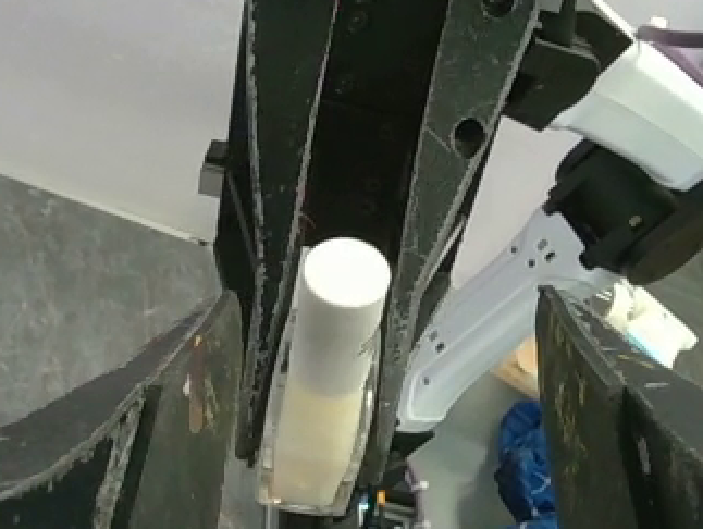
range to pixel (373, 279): 15.1 cm.
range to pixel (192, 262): 86.2 cm.
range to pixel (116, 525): 8.5 cm.
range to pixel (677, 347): 115.3 cm.
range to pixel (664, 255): 54.3 cm.
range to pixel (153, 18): 76.4 cm.
